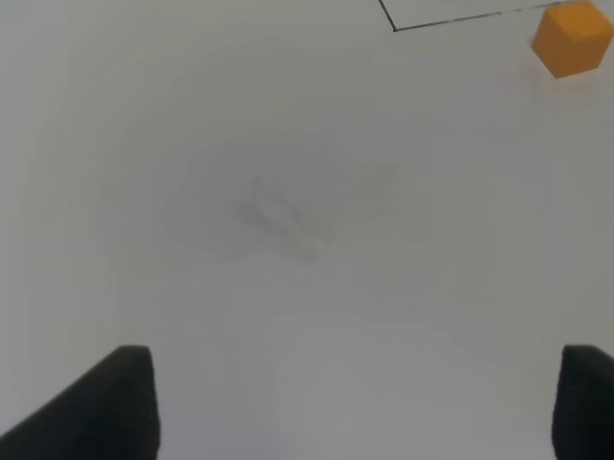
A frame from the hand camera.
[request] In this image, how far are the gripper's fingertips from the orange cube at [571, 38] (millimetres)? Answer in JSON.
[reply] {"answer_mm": 413}
